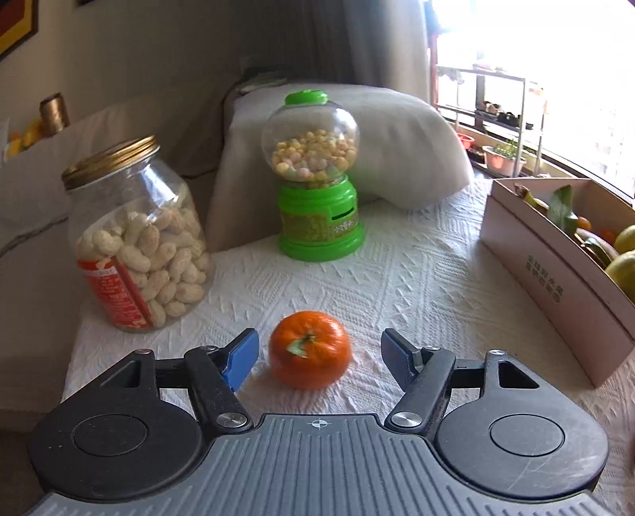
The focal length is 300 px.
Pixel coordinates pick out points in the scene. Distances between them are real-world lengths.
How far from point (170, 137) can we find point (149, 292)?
74.6cm

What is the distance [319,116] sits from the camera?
229 millimetres

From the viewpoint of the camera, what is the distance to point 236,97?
0.537 meters

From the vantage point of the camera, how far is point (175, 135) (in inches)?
29.70

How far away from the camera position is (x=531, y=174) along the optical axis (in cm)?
177.4

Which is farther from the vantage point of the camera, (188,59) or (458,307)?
(188,59)

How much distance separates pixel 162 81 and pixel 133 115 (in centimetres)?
25.5

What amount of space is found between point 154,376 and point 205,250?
19.5 cm

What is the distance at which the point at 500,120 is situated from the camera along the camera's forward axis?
161.7 centimetres

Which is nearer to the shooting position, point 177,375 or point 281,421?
point 281,421

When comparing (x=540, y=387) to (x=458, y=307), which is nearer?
(x=540, y=387)

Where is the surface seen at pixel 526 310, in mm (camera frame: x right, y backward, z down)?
(169, -196, 40)

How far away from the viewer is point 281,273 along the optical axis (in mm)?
265

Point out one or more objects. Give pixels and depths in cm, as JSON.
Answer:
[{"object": "white quilted tablecloth", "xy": [417, 286], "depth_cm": 23.6}, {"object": "shell", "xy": [135, 242], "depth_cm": 18.6}, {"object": "open pale pink cardboard box", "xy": [556, 274], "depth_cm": 17.3}, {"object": "green stem scar", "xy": [297, 347], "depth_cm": 15.4}]

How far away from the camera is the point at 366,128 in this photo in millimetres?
285

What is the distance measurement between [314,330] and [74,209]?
0.201m

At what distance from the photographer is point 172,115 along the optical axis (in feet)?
2.404

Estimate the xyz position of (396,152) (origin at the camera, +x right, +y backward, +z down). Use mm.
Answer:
(82, -289, -115)
